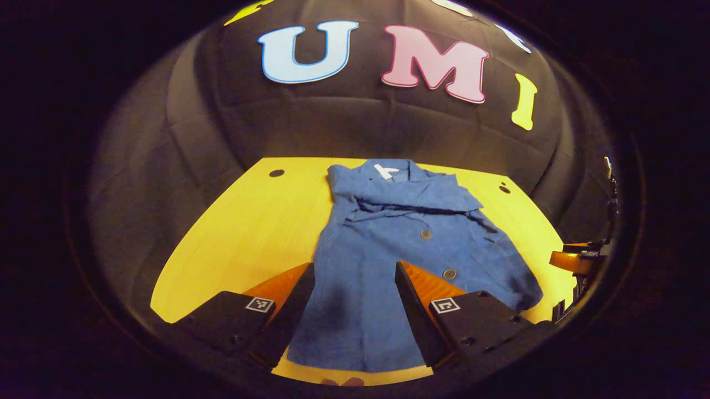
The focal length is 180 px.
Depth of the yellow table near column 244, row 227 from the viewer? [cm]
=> 33.8
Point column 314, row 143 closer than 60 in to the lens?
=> yes
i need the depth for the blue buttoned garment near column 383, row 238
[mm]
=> 313
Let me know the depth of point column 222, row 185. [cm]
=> 66.5
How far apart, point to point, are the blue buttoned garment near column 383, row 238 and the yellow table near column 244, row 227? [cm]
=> 30.0
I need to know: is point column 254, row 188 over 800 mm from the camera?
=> no
